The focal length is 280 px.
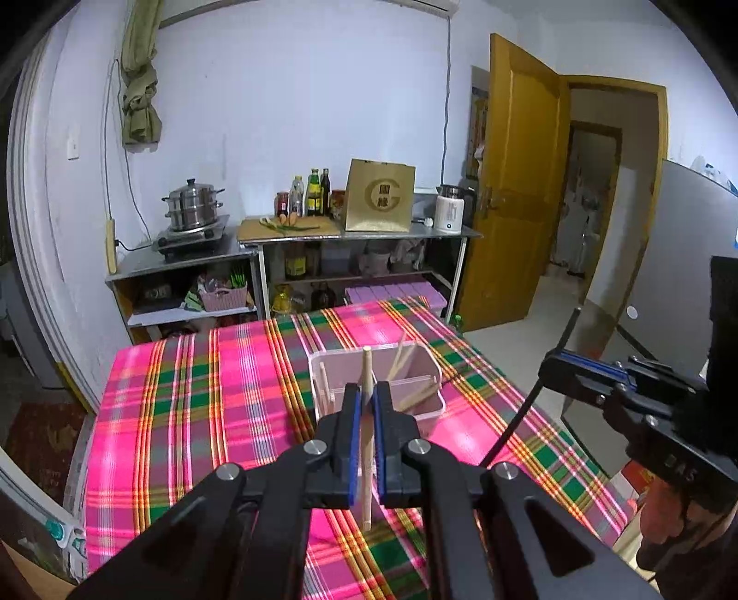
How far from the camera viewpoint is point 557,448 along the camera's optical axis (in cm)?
35.4

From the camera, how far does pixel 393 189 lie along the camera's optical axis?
3.678ft

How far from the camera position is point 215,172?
3.933 feet

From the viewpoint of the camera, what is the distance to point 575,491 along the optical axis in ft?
0.920

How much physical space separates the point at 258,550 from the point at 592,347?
257.4 centimetres

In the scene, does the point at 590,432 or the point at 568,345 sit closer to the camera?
the point at 590,432

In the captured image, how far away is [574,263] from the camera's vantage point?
10.348ft

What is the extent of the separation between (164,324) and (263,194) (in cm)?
87.0

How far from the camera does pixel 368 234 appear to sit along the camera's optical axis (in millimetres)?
1194

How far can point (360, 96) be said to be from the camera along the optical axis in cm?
121.2

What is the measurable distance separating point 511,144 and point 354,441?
67.91 inches

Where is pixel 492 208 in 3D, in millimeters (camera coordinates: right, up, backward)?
(718, 610, -1395)

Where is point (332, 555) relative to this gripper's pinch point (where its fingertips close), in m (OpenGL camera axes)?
(-0.037, -0.236, -0.106)

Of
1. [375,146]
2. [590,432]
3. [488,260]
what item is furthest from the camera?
[488,260]

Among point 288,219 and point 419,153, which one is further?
point 419,153

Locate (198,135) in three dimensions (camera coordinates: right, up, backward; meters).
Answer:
(-0.861, 0.939, -1.054)

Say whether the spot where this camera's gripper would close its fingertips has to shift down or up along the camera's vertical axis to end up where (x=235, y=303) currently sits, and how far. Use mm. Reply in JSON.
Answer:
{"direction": "up", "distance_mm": 94}

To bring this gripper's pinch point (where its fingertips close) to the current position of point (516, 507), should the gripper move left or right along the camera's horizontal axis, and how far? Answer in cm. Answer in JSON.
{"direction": "right", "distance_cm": 3.6}

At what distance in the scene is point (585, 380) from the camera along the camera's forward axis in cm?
10.8

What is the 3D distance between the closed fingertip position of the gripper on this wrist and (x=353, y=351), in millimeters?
215

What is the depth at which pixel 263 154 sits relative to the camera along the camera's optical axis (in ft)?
4.066

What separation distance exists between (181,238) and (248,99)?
81.4cm

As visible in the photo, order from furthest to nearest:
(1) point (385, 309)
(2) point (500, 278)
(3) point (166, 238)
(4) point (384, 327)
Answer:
(2) point (500, 278), (3) point (166, 238), (1) point (385, 309), (4) point (384, 327)

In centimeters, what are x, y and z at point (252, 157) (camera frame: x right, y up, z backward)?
(-58.8, 83.5, -122.8)

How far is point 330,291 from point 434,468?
163.6 centimetres

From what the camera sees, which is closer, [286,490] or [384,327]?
[286,490]

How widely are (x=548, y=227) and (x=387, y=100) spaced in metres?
1.383
